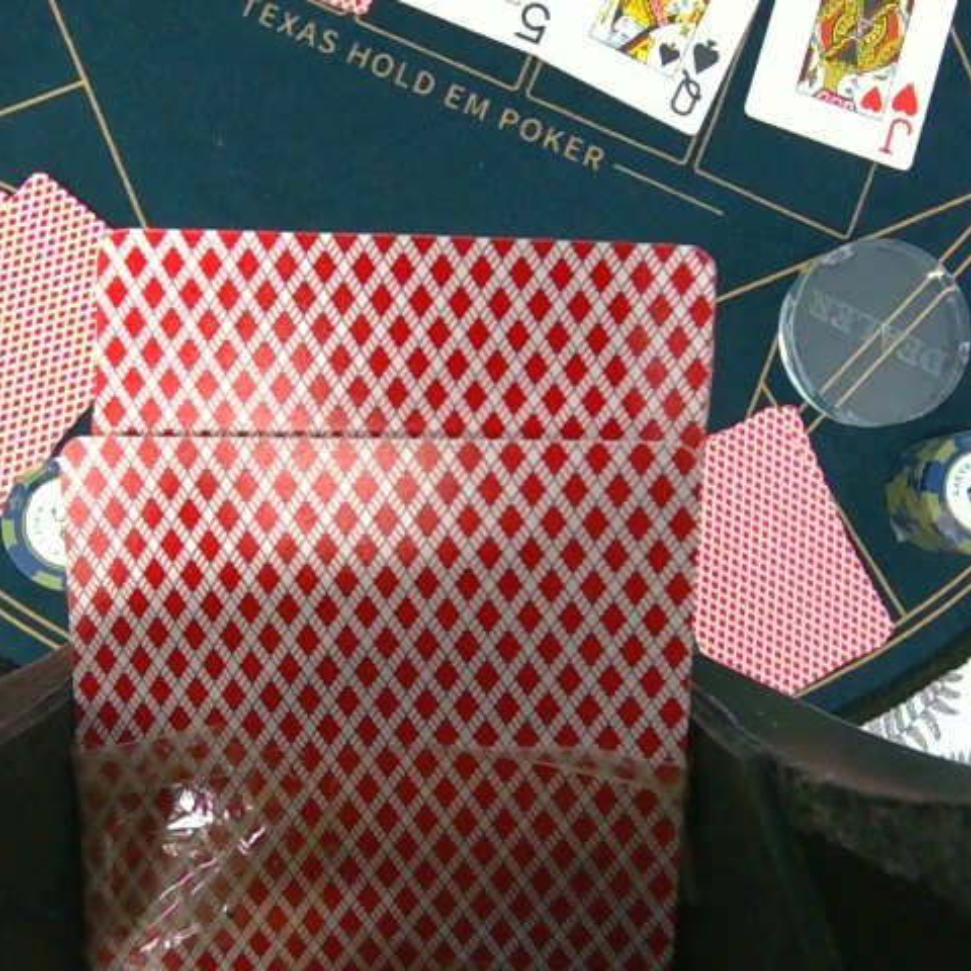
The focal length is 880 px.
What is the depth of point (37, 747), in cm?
8.4
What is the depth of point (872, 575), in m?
0.297
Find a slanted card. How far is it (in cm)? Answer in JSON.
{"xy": [852, 55], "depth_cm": 30.4}
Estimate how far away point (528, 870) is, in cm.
8.8
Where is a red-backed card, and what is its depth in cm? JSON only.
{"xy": [274, 332], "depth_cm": 8.8}
